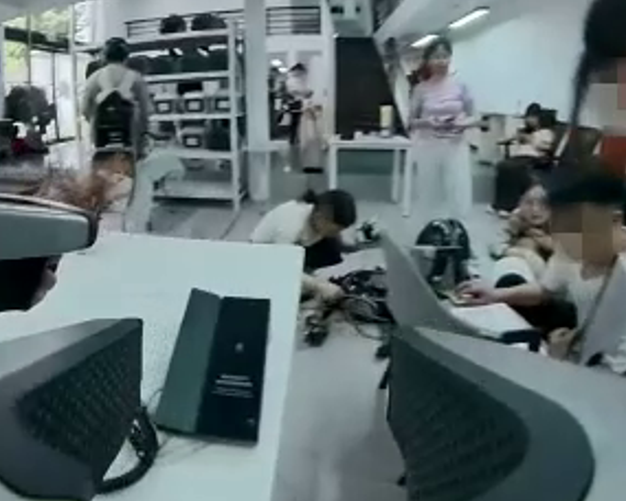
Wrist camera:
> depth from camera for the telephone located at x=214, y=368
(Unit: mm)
It's about 414 millimetres away.
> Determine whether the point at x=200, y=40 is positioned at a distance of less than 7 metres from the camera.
Yes.
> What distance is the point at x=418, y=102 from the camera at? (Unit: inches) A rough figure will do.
The point at x=418, y=102 sits about 80 inches away.
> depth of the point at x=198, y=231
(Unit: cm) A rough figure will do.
Depth: 293 centimetres.
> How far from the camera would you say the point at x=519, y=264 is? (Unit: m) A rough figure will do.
Maybe 1.53 metres.
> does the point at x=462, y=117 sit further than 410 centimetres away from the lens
No.
